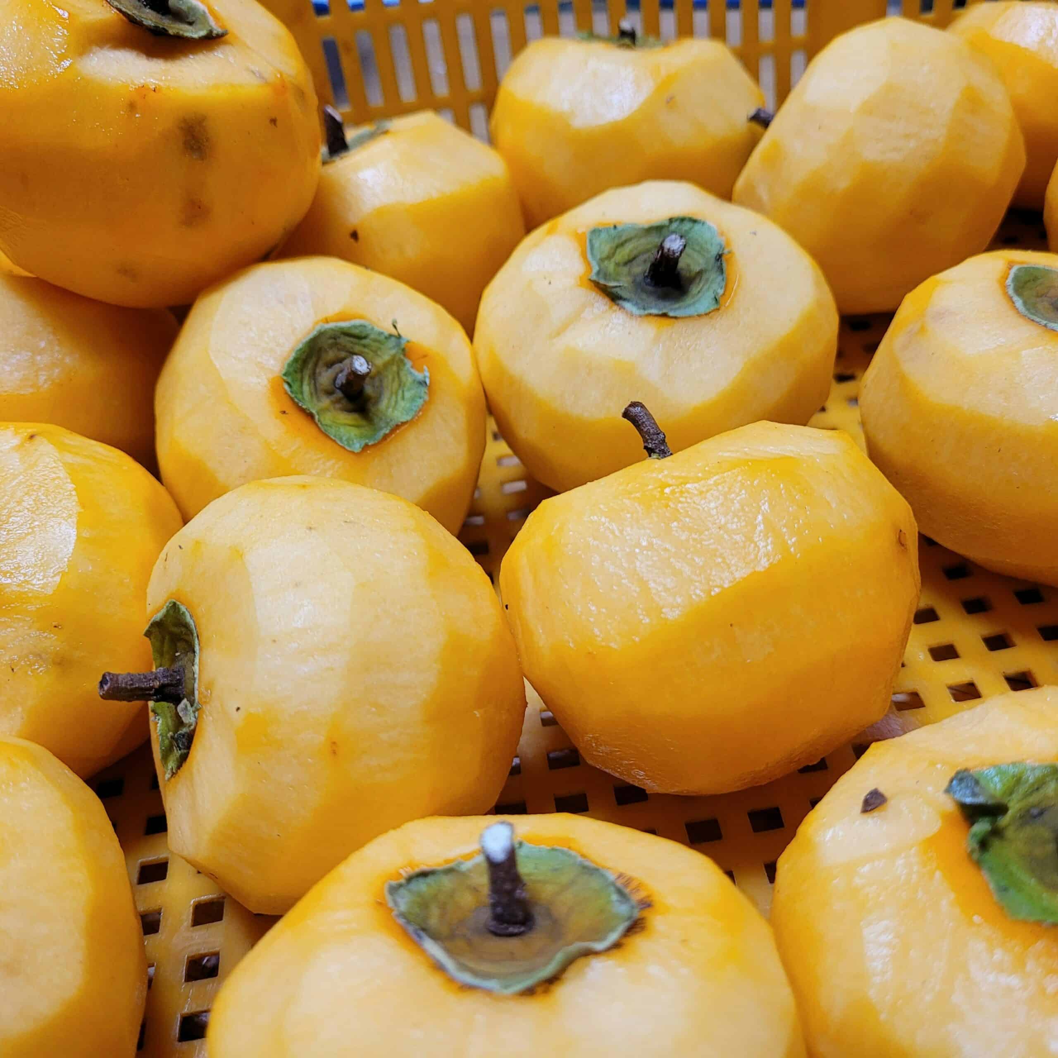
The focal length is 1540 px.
Depth estimate for the persimmon stem at (505, 883), please.

213 millimetres

which is deeper the green calyx at (512, 912) or the yellow persimmon at (320, 680)

the yellow persimmon

What is the depth value of the surface at (265, 106)?

316 millimetres

What's the z-distance of the surface at (656, 662) from the camera?

261 millimetres

Do you think the surface at (351, 515) or the surface at (1043, 898) is closer to the camera?

the surface at (1043, 898)

Quick check: how far is the green calyx at (512, 912) from the yellow persimmon at (320, 680)?

56 millimetres

